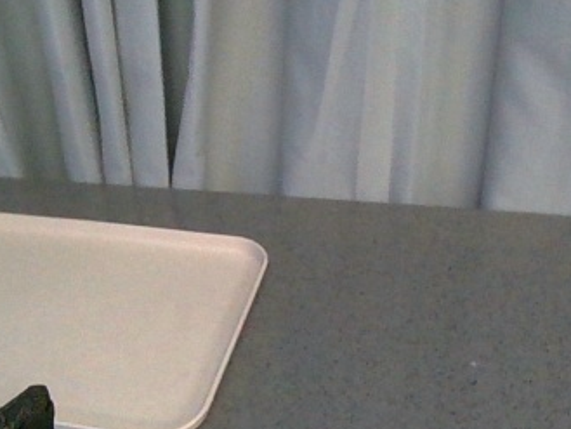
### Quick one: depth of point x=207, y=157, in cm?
roughly 69.0 cm

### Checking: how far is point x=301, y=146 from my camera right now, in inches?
roughly 25.5 in

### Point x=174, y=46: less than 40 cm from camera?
nope

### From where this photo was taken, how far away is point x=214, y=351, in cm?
roughly 48.0 cm

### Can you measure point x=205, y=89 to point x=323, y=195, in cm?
roughly 15.1 cm

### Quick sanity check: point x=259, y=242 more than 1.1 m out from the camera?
nope

